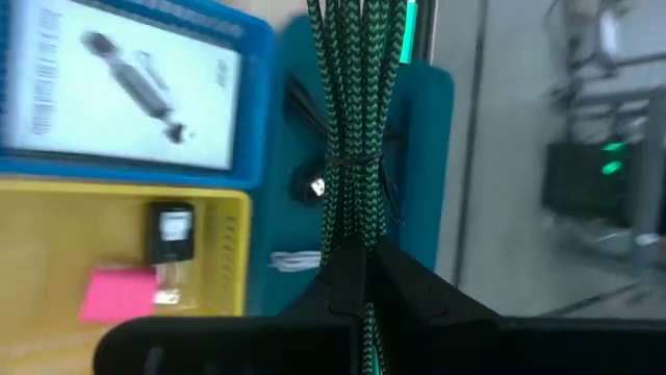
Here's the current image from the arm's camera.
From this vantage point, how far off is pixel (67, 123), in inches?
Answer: About 7.4 in
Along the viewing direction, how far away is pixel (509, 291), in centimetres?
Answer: About 239.7 cm
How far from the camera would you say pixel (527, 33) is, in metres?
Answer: About 2.278 m
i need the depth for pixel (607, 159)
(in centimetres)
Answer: About 249.9 cm
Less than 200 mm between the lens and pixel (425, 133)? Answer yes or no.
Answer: No
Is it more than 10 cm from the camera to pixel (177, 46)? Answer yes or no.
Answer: Yes
